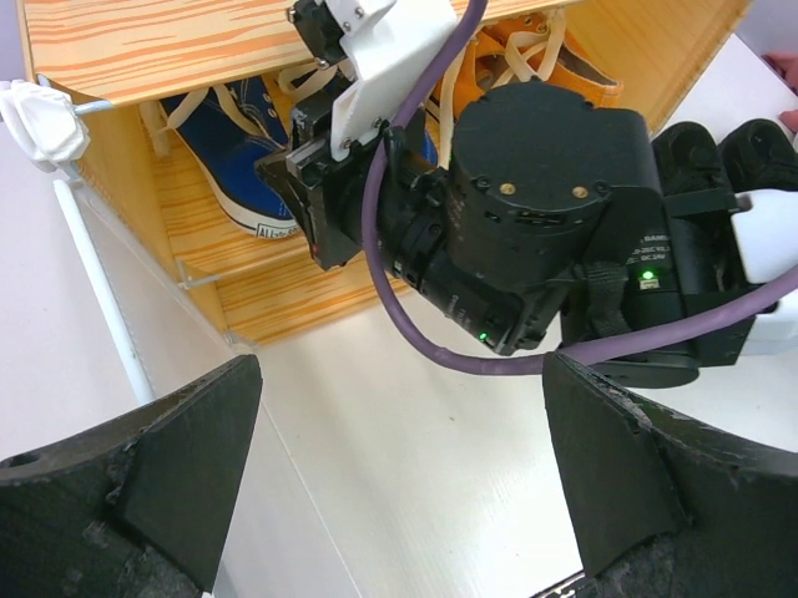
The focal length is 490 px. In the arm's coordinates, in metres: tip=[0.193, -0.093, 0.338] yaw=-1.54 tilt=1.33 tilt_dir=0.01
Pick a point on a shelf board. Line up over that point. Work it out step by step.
Shelf board: at (122, 52)
Spot straight below the gripper: (385, 475)
Error right in the image ≈ -0.117 m
Error up in the image ≈ 0.138 m
Image right, in the arm's axes = (cos(yaw), sin(yaw)) = (cos(-1.54), sin(-1.54)) = (0.031, -1.000)
Image up, in the arm's axes = (-sin(yaw), cos(yaw)) = (1.000, 0.031)
Move = error right × image right + error up × image up = -0.117 × (0.031, -1.000) + 0.138 × (1.000, 0.031) = (0.134, 0.121) m
Goal = tip + move = (0.193, -0.093) + (0.134, 0.121) = (0.327, 0.028) m
Distance to move = √(0.134² + 0.121²) = 0.181 m
Already lined up (within 0.02 m)? 0.181 ≥ 0.02, so no
